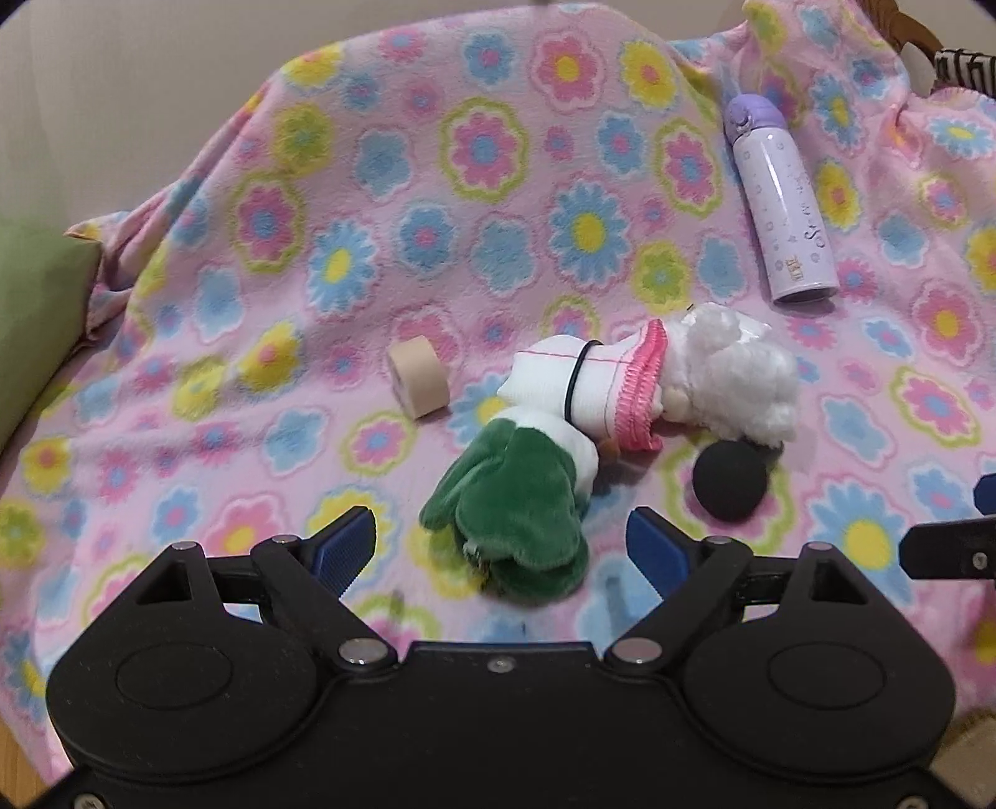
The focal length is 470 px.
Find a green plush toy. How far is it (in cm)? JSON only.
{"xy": [516, 504], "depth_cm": 16.9}
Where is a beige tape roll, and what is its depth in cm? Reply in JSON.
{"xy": [418, 376], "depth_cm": 27.4}
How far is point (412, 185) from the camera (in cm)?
31.5
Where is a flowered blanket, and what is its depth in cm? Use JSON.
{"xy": [435, 205], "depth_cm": 31.7}
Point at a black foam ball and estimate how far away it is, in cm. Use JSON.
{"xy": [729, 481], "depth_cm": 19.2}
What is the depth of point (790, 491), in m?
0.200
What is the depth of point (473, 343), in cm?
33.5
